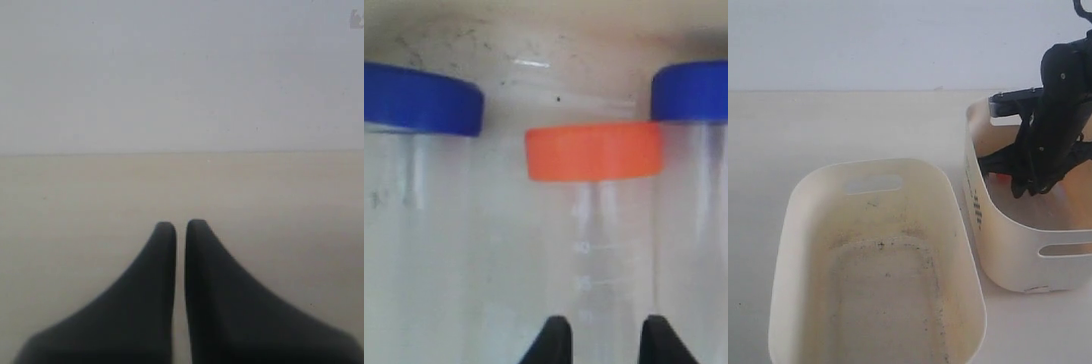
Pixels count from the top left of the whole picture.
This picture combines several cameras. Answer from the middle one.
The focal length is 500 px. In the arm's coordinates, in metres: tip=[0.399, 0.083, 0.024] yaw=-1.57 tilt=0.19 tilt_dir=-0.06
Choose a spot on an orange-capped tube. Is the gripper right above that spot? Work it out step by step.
Orange-capped tube: pixel (595, 153)
Spot straight below the gripper: (603, 312)
Offset right in the picture ≈ -0.003 m
Offset up in the picture ≈ 0.048 m
Picture right, in the arm's axes = (cos(yaw), sin(yaw)) = (cos(-1.57), sin(-1.57)) = (0.001, -1.000)
Picture up, in the arm's axes = (-sin(yaw), cos(yaw)) = (1.000, 0.001)
Move = offset right · picture right + offset up · picture up = -0.003 · (0.001, -1.000) + 0.048 · (1.000, 0.001) = (0.048, 0.003) m
New position = tip + move = (0.399, 0.083) + (0.048, 0.003) = (0.447, 0.086) m
Distance to move = √(0.048² + 0.003²) = 0.048 m
Lined up (within 0.02 m)? 0.048 ≥ 0.02, so no
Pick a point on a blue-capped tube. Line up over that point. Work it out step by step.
Blue-capped tube: pixel (720, 90)
Spot straight below the gripper: (603, 312)
Offset right in the picture ≈ 0.025 m
Offset up in the picture ≈ 0.062 m
Picture right, in the arm's axes = (cos(yaw), sin(yaw)) = (cos(-1.57), sin(-1.57)) = (0.001, -1.000)
Picture up, in the arm's axes = (-sin(yaw), cos(yaw)) = (1.000, 0.001)
Move = offset right · picture right + offset up · picture up = 0.025 · (0.001, -1.000) + 0.062 · (1.000, 0.001) = (0.062, -0.025) m
New position = tip + move = (0.399, 0.083) + (0.062, -0.025) = (0.461, 0.058) m
Distance to move = √(0.062² + (-0.025)²) = 0.067 m
Lined up before the move (within 0.02 m)? 0.067 ≥ 0.02, so no
